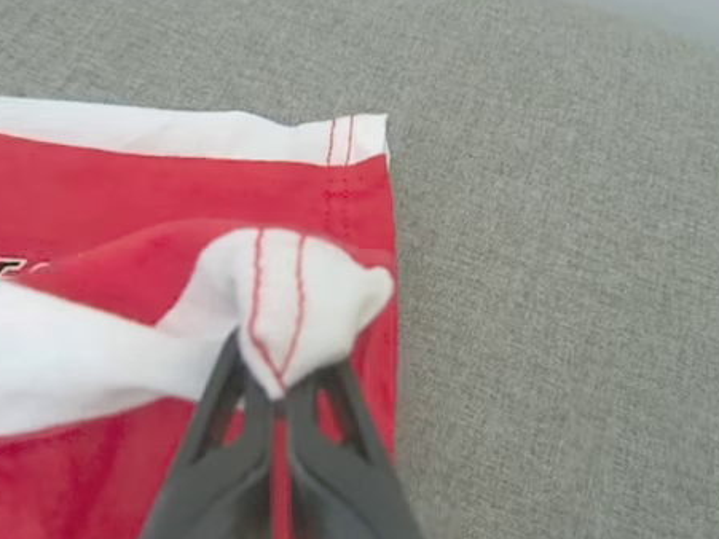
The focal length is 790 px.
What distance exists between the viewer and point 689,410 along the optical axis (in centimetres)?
20.3

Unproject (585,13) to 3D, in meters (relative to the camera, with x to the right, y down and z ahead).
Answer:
(0.079, -0.090, 0.287)

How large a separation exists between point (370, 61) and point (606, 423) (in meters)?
0.133

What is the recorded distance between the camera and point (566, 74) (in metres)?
0.266

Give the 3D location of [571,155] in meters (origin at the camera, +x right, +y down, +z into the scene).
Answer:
(0.064, -0.035, 0.244)

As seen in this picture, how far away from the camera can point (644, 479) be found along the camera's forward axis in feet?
0.630

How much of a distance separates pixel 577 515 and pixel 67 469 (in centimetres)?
11.8

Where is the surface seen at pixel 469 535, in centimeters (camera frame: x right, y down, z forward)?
(2.5, 6.1, 17.9)

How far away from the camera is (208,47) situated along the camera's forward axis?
250mm

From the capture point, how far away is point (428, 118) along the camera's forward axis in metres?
0.244

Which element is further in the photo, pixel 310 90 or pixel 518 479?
pixel 310 90

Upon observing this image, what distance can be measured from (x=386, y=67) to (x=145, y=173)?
86 millimetres

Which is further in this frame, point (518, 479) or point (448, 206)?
point (448, 206)

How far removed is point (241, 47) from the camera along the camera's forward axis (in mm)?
252

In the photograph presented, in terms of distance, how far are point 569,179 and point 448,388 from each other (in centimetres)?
8.1

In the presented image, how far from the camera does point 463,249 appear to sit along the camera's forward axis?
219 millimetres

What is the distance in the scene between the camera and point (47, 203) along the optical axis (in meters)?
0.206

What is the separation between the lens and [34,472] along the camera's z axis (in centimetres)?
16.1

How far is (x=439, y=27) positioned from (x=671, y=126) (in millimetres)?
82

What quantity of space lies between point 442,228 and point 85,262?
0.097 m
